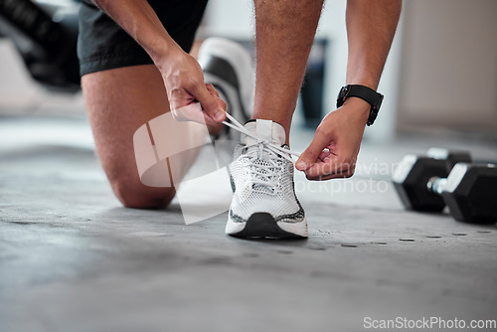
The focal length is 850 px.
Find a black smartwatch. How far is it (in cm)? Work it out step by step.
Location: (363, 95)
Opposite edges: (341, 88), (379, 106)
Size in pixels = √((379 - 341)² + (106 - 88)²) = 42 px
Physical size ≈ 5.9 cm
Depth = focal length × physical size / size in pixels = 850 × 5.9 / 42 = 119.4 cm
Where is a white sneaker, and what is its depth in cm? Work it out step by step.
Location: (263, 186)
Opposite edges: (257, 120), (268, 237)
Size in pixels = √((268 - 257)² + (237 - 120)²) = 118 px
Physical size ≈ 16.2 cm
Depth = focal length × physical size / size in pixels = 850 × 16.2 / 118 = 116.7 cm
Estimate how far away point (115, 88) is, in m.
1.437
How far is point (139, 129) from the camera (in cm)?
144.9
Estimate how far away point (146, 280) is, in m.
0.974
